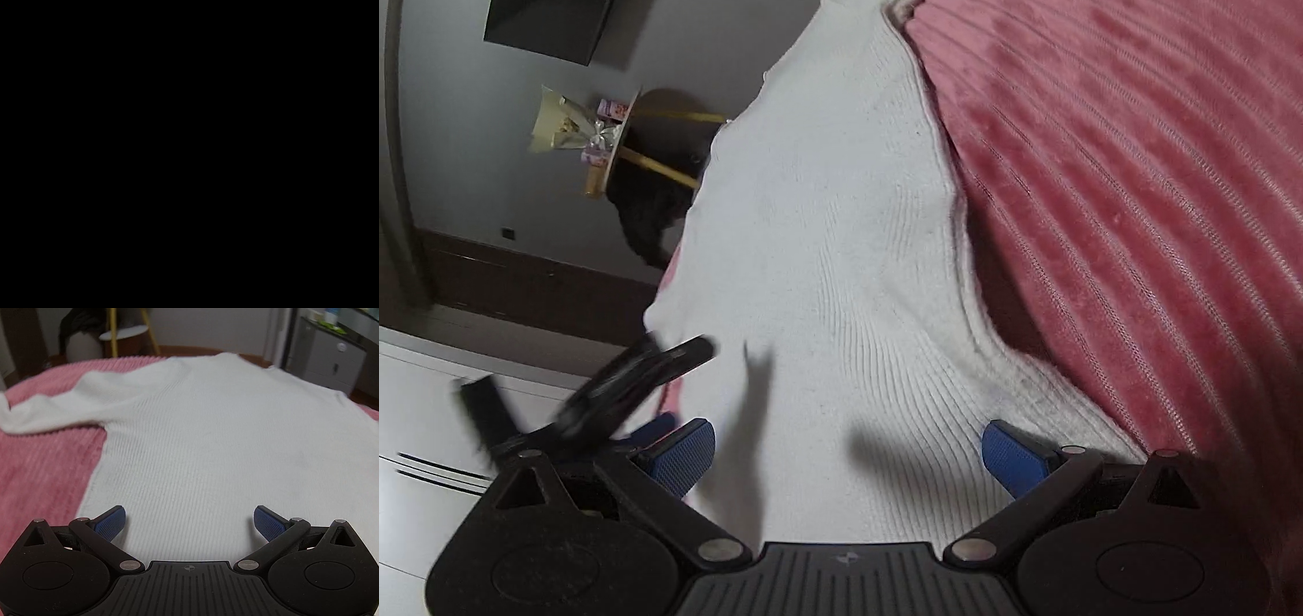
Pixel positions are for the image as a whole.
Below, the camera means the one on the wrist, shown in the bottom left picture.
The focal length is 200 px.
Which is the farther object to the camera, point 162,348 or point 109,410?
point 162,348

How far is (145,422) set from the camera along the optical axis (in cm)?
22.1

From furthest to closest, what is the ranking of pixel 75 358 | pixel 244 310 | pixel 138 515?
1. pixel 75 358
2. pixel 244 310
3. pixel 138 515

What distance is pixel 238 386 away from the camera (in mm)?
268

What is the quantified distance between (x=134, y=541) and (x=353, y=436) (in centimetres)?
30.0

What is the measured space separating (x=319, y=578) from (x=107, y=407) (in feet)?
0.86

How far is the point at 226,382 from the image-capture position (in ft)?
0.90

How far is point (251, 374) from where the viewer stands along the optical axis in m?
0.29

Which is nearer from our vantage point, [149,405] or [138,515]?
[138,515]

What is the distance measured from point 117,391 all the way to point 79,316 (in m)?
1.52

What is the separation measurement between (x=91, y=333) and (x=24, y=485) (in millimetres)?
1592

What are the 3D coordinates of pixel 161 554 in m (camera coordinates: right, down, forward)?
(-0.021, 0.068, 0.138)

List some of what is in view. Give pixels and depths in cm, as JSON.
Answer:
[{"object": "white ribbed long-sleeved sweater", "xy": [215, 442], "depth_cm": 20.7}, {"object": "yellow-legged stand", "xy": [113, 322], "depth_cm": 107.1}, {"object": "grey cabinet", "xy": [333, 359], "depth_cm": 87.2}, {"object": "pink ribbed bed cover", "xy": [27, 474], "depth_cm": 18.6}]

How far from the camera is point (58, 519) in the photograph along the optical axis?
0.16 metres

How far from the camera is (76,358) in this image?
4.420 ft

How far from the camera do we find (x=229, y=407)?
0.24 meters

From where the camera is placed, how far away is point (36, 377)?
34.2 centimetres

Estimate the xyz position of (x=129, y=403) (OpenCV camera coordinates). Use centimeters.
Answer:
(-7.6, -7.4, 23.9)
